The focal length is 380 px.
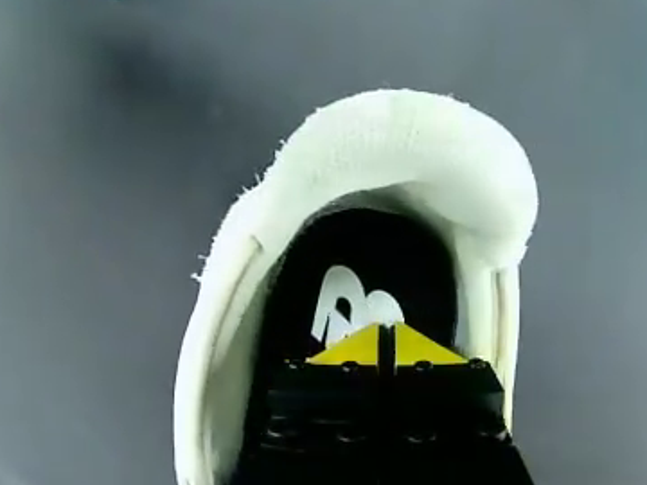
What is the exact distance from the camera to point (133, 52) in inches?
6.45

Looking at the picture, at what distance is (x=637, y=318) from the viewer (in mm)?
171

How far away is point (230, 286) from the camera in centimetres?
7.9

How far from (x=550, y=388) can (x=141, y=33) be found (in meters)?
0.289

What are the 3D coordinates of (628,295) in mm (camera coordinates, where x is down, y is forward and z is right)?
(40, 172, 179)

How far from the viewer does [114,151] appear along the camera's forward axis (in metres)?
0.158

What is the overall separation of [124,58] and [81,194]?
7.4 centimetres

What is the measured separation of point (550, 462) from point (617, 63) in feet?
0.910

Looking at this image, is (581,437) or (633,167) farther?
(633,167)

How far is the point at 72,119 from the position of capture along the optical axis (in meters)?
0.158

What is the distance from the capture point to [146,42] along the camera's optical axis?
165 mm

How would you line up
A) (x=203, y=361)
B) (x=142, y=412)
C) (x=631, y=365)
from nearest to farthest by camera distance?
(x=203, y=361) < (x=142, y=412) < (x=631, y=365)

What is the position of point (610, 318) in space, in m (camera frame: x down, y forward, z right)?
(0.052, 0.170, 0.161)

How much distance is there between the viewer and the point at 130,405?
147 millimetres

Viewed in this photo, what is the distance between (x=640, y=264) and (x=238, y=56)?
0.265m

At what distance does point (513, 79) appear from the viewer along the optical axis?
180 mm

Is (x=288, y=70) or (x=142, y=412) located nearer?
(x=142, y=412)

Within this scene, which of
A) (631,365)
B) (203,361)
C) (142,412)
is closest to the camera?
(203,361)

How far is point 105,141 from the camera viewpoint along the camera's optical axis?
158 millimetres

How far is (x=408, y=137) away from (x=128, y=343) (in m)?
0.153

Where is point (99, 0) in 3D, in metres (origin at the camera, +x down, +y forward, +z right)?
(-0.135, 0.165, -0.145)

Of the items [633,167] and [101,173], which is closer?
[101,173]
